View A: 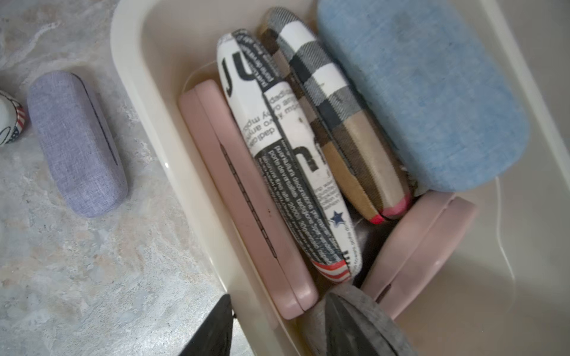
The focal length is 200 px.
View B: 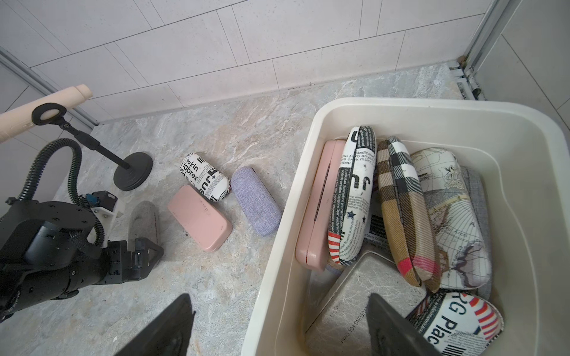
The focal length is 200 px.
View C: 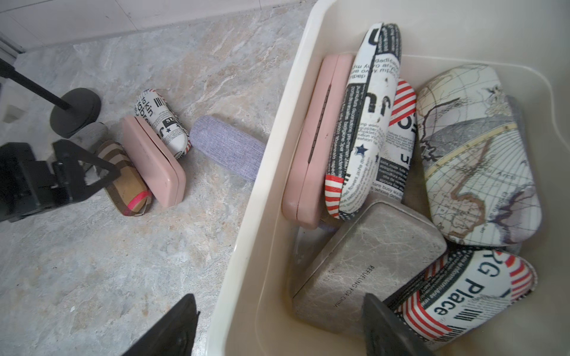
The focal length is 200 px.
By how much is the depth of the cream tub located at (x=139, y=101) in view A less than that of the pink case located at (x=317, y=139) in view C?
69 mm
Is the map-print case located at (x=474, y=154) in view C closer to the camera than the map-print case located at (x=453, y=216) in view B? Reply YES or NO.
YES
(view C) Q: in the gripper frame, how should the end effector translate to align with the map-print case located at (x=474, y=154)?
160 mm right; 39 mm up
